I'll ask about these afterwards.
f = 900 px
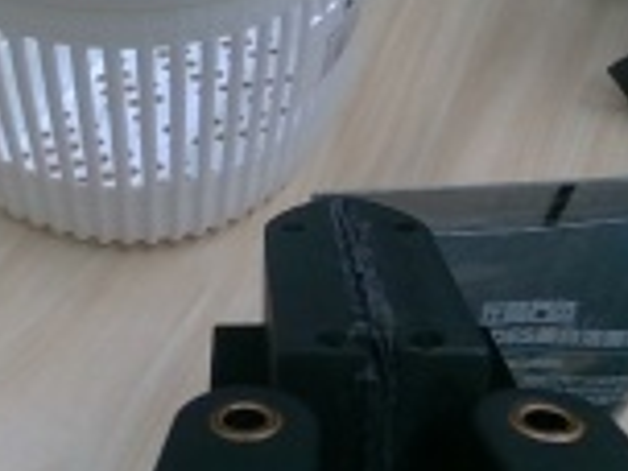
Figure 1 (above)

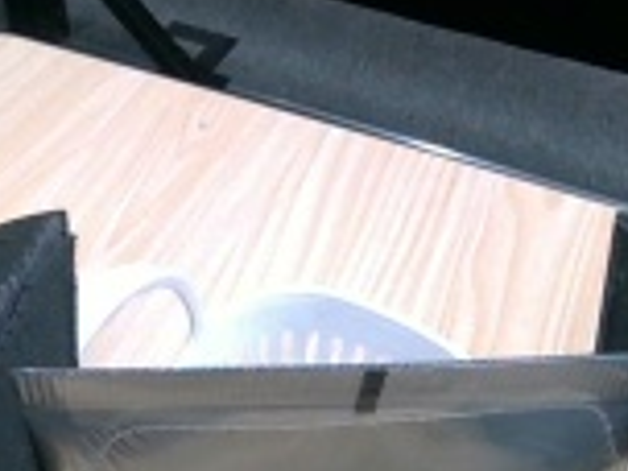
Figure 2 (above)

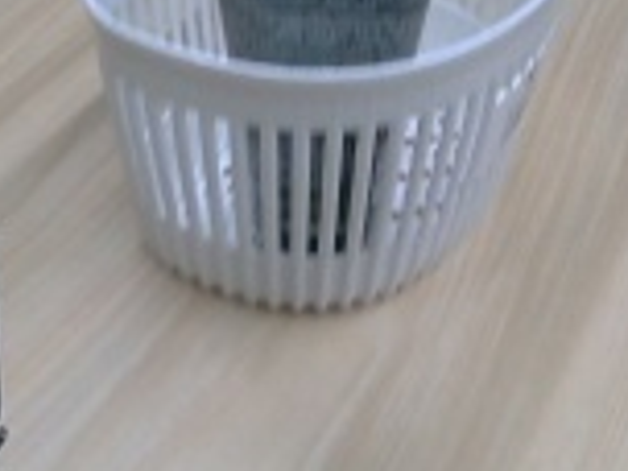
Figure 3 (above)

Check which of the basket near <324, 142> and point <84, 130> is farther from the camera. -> point <84, 130>
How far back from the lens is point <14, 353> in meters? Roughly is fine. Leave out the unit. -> 0.27
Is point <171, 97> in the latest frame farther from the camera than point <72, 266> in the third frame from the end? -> no
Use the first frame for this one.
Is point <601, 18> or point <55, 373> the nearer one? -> point <55, 373>
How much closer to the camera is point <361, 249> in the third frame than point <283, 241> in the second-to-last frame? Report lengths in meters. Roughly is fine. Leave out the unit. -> 0.17
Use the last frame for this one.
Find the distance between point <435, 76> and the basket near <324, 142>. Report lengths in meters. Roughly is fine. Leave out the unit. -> 0.03
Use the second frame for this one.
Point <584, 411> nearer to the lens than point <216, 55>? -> yes
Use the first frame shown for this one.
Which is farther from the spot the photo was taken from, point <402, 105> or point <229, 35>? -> point <402, 105>
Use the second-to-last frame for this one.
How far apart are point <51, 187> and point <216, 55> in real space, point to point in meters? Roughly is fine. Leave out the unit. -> 1.22
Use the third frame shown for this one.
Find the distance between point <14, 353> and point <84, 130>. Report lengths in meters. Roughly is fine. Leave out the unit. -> 0.10
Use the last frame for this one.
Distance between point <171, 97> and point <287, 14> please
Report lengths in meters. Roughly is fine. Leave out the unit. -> 0.04
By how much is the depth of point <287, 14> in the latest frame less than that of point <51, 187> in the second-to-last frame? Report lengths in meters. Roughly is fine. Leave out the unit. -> 0.22
